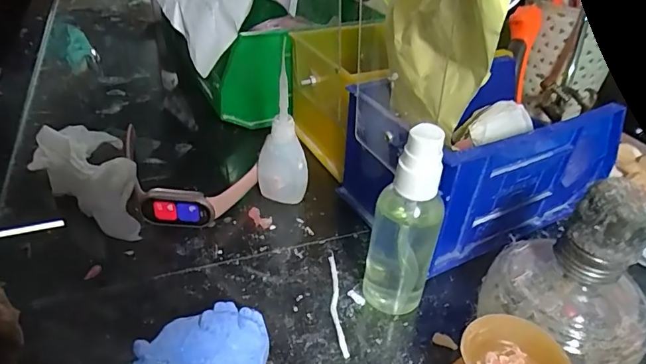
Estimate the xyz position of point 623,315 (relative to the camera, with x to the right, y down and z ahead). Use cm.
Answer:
(13.7, 6.1, 21.3)

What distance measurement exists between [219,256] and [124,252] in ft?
0.195

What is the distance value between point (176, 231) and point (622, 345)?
0.830 ft

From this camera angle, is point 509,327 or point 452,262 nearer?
point 509,327

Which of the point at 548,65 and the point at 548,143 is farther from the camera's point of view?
the point at 548,65

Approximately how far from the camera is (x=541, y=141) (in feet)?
0.901

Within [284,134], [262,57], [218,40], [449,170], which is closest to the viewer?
[449,170]

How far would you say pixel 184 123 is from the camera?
0.638 metres

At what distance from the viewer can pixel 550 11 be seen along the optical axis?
41.4 centimetres

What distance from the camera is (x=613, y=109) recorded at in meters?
0.291

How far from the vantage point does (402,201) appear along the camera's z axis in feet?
0.804

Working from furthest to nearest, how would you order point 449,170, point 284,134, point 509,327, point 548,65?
point 548,65
point 284,134
point 449,170
point 509,327

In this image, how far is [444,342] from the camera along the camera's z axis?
0.249 meters

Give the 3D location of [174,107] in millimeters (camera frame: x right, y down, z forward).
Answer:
(-202, -101, 632)

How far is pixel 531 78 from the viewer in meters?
0.447

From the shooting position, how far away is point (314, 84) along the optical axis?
36.3cm

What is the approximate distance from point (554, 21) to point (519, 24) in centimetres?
3.2

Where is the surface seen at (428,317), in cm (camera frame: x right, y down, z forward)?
(6.0, 7.6, 26.4)

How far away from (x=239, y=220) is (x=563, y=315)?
0.211 m

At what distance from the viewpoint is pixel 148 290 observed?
27.3cm

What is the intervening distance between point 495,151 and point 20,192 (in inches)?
12.73
